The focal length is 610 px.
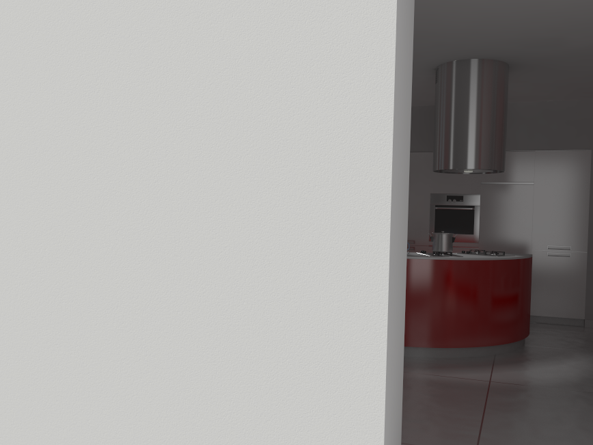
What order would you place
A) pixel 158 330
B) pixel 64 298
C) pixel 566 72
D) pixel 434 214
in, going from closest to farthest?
pixel 158 330 < pixel 64 298 < pixel 566 72 < pixel 434 214

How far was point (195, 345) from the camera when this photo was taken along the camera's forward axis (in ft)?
6.84

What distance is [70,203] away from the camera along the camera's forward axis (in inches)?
89.2

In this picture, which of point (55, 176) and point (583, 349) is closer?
point (55, 176)

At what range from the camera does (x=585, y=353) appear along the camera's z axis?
5.56 metres

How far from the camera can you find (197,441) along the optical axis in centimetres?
209

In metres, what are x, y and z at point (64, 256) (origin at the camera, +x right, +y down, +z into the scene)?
(-0.87, 0.13, 2.28)

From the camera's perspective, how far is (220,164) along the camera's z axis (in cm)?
205

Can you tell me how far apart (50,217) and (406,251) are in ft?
4.37

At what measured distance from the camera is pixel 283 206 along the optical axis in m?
1.97

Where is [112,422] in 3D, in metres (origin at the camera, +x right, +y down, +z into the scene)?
(-0.67, 0.73, 2.21)

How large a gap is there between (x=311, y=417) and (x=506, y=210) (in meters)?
5.85

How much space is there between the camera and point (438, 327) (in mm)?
5210

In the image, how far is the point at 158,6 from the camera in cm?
213

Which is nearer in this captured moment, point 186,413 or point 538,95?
point 186,413

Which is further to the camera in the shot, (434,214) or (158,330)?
(434,214)

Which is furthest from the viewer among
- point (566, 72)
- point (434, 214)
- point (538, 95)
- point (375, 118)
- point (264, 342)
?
point (434, 214)

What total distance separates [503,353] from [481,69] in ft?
8.34

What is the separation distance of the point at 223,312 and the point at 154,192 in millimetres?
489

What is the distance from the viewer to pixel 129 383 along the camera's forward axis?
85.9 inches

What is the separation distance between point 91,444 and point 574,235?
6183 mm

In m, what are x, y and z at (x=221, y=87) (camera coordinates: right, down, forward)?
(-0.25, -0.45, 2.04)

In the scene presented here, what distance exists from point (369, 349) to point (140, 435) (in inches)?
36.2
